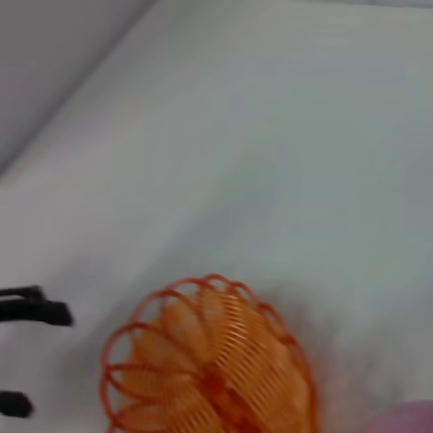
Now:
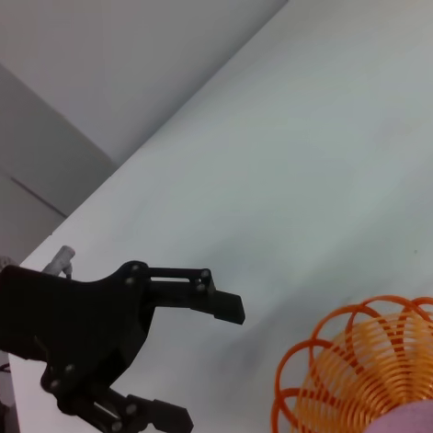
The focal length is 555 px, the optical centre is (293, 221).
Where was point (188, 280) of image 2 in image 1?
[21, 297]
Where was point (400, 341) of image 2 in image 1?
[201, 313]
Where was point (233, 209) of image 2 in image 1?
[76, 236]
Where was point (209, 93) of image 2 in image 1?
[50, 136]
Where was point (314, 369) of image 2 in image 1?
[138, 346]
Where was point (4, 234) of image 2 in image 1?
out of view
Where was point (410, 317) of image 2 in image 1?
[203, 292]
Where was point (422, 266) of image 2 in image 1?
[224, 256]
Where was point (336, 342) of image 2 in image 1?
[153, 323]
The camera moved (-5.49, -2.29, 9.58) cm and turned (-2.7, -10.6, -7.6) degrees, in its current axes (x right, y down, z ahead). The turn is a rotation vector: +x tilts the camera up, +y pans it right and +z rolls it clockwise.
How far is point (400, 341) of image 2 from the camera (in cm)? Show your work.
Same point in image 1: (201, 313)
Lens distortion: small
Without the rotation = (201, 313) rotated by (2.7, 10.6, 7.6) degrees = (295, 279)
Parallax in x = 295 - 400 = -105 px
Pixels from centre = 295 - 293 = 2 px
Depth = (focal length * move right - pixels from centre * move ahead) / parallax = (555 * (-5.49) - 2 * 9.58) / (-105) = (-3046.95 - 19.16) / (-105) = -3066.11 / (-105) = 29.2 cm
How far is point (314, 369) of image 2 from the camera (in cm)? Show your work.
Same point in image 1: (138, 346)
Lens distortion: small
Without the rotation = (138, 346) rotated by (2.7, 10.6, 7.6) degrees = (232, 301)
Parallax in x = 232 - 314 = -82 px
Pixels from centre = 232 - 293 = -61 px
Depth = (focal length * move right - pixels from centre * move ahead) / parallax = (555 * (-5.49) - (-61) * 9.58) / (-82) = (-3046.95 - (-584.38)) / (-82) = -2462.57 / (-82) = 30.0 cm
